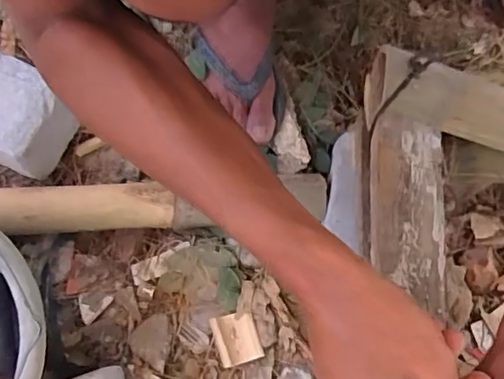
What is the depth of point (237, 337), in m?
0.601
